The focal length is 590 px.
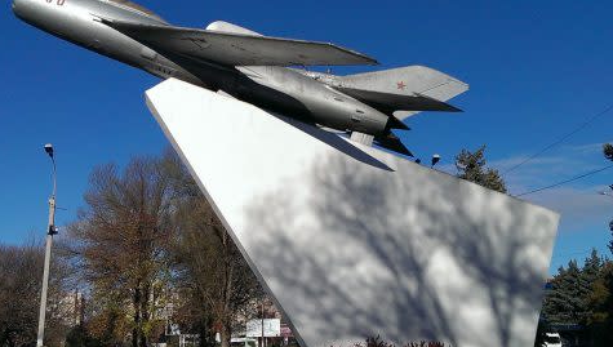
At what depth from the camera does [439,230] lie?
1481 centimetres

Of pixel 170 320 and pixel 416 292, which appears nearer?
pixel 416 292

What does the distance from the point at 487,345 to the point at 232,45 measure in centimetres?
931

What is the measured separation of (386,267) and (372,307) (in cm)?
100

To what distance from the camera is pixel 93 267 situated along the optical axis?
34.8m

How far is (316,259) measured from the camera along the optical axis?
44.6ft

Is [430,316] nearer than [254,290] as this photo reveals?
Yes

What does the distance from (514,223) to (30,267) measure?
126 feet

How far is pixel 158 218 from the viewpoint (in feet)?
119

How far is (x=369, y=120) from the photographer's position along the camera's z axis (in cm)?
1536

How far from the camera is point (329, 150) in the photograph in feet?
47.7

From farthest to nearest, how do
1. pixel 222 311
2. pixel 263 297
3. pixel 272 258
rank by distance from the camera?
pixel 263 297
pixel 222 311
pixel 272 258

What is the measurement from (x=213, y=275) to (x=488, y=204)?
20935mm

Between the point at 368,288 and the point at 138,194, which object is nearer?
the point at 368,288

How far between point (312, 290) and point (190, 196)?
83.2 ft

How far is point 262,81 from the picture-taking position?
49.5 ft

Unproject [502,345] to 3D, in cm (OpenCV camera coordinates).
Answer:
(475, 416, 1453)

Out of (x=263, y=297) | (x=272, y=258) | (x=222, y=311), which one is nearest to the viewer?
(x=272, y=258)

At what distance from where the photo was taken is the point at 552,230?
15.5 metres

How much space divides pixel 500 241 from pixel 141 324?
81.0ft

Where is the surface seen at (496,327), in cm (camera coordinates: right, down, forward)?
(462, 374, 1458)

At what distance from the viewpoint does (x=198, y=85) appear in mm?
14877

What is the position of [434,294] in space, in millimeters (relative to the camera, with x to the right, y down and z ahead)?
(3059, 2908, 14303)
